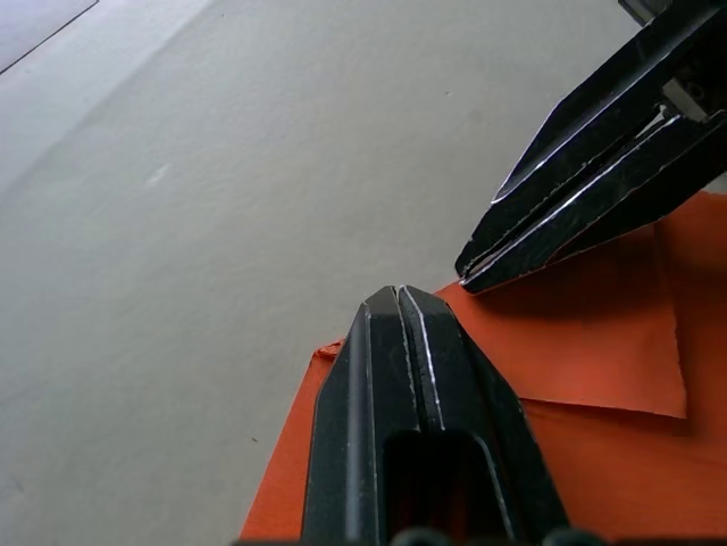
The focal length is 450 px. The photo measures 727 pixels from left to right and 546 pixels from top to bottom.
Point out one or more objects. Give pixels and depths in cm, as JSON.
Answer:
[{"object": "paper", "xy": [592, 341], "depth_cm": 9.4}]

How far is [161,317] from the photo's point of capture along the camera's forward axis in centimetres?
10.8

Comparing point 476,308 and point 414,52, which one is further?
point 414,52

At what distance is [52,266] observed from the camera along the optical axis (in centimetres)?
12.1

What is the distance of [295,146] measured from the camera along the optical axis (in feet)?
0.464

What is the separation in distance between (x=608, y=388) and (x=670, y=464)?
16 millimetres

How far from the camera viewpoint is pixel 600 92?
0.092 meters

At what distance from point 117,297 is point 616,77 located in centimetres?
12.5

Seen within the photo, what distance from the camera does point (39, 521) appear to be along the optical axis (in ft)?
0.276

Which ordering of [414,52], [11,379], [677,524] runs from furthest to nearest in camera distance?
[414,52] > [11,379] > [677,524]

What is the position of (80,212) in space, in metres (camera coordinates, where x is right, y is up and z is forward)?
(-0.085, 0.017, 0.132)

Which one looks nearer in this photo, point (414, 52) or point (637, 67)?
point (637, 67)

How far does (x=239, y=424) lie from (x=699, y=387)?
92 mm

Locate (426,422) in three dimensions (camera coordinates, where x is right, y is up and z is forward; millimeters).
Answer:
(8, -20, 59)

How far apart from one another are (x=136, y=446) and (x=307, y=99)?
0.387ft

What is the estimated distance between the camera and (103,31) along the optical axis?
0.197 meters

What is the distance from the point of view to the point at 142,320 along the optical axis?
0.108 m

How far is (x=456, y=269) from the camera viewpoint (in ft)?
0.351
